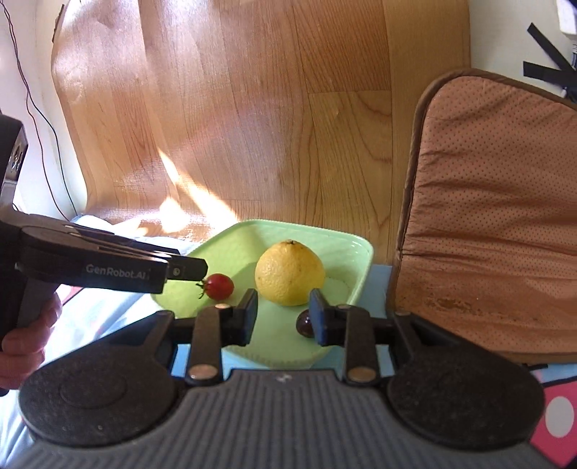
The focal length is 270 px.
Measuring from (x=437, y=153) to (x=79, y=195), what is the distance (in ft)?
2.522

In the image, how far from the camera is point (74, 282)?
0.094 meters

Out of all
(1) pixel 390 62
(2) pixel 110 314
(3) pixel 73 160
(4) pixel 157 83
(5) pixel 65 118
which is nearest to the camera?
(1) pixel 390 62

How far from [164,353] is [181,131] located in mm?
351

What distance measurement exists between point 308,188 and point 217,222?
0.527ft

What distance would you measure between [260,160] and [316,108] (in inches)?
4.06

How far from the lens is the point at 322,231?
28.8 cm

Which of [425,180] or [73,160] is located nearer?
[425,180]

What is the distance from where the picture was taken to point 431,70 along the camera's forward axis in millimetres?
198

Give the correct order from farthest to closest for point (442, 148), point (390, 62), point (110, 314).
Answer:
point (110, 314) > point (442, 148) > point (390, 62)

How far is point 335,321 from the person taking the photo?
0.313 ft

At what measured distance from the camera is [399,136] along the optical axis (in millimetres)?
259

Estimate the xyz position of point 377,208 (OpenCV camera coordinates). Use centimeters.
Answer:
(11.7, -2.9, 31.6)

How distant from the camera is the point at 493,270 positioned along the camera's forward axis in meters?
0.238

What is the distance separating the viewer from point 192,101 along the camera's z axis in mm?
312

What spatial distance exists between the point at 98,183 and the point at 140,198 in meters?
0.158

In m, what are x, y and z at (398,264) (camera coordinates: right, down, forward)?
(0.135, 0.037, 0.293)

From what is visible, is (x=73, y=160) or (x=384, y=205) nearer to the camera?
(x=384, y=205)

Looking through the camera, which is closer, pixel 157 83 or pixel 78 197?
pixel 157 83

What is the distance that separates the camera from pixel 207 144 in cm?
34.4

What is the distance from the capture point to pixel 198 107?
0.314m

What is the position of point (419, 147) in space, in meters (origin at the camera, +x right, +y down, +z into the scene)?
(0.145, -0.090, 0.247)

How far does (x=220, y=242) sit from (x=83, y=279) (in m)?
0.206
